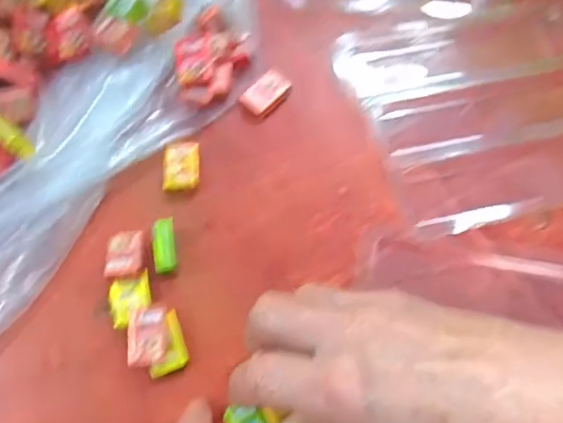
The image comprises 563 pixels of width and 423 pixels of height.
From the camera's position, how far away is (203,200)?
0.923 feet

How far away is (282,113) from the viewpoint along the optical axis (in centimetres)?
29.5

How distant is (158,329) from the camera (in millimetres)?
247

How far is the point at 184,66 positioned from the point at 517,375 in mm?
209

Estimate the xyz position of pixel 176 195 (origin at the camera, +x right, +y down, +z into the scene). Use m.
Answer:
(-0.056, -0.008, 0.280)

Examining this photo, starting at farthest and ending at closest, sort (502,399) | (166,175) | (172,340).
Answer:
(166,175) > (172,340) > (502,399)

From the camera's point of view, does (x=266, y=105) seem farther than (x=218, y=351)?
Yes

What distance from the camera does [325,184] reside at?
0.937 feet

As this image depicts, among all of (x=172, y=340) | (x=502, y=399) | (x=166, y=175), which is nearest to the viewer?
(x=502, y=399)

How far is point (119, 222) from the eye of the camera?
272 millimetres

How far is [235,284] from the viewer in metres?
0.267

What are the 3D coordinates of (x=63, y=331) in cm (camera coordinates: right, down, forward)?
(-10.7, 5.9, 25.7)

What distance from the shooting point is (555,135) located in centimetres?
30.1

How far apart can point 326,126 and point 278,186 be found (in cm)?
4.3

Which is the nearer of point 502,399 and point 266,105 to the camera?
point 502,399

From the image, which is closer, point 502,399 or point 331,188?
point 502,399

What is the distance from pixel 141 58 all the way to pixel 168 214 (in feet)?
0.286

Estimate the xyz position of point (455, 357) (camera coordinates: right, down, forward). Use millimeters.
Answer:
(60, 50, 184)

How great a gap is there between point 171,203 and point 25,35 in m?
0.122

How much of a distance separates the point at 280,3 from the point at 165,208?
0.136m

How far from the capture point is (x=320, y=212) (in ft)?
0.924

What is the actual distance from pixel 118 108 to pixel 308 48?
0.364 ft

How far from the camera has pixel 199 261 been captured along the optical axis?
10.60 inches
